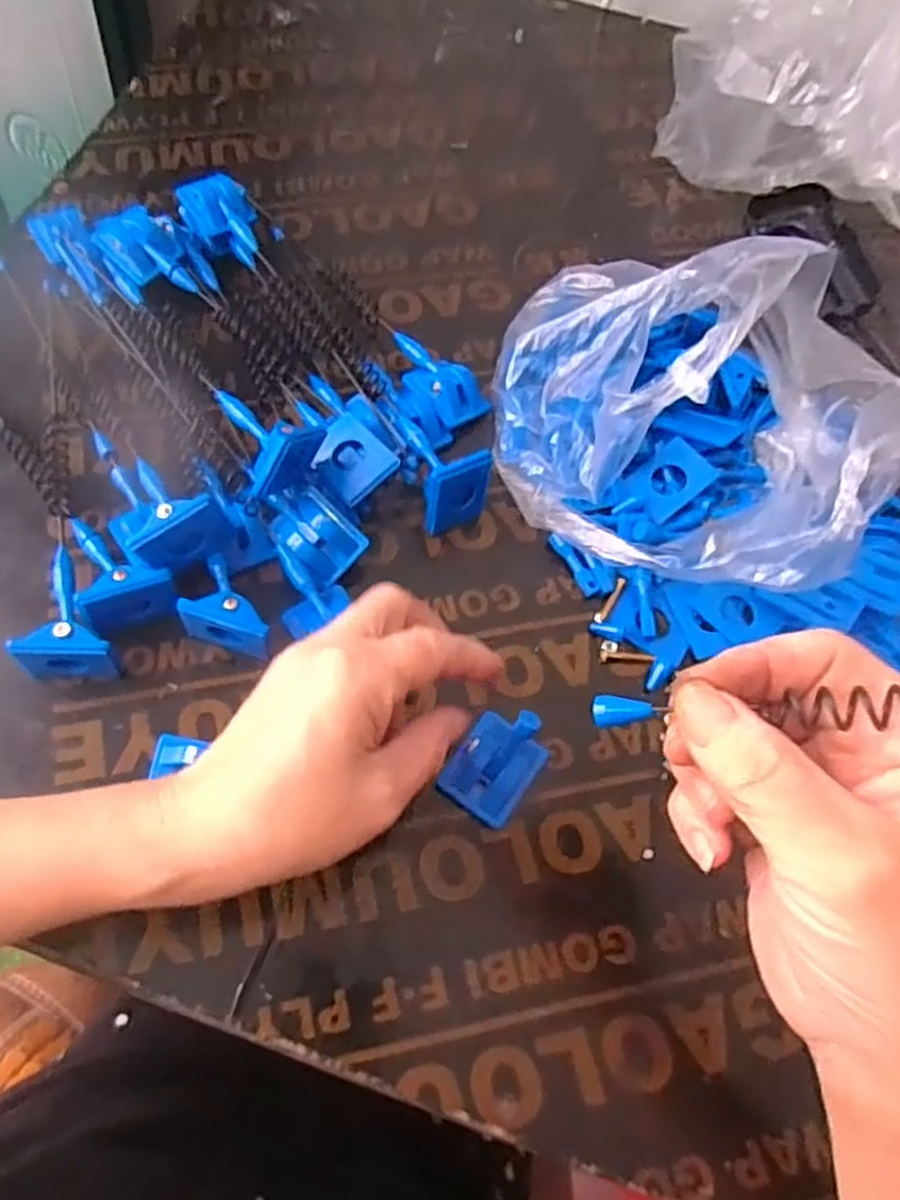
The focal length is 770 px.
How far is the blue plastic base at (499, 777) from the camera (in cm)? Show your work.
Opposite edges: (530, 712), (465, 811)
Real size ≈ 5.3 cm
Size in pixels = √((530 - 465)² + (811 - 712)²) = 118 px
Distance = focal length × real size / size in pixels = 770 × 5.3 / 118 = 34.6 cm
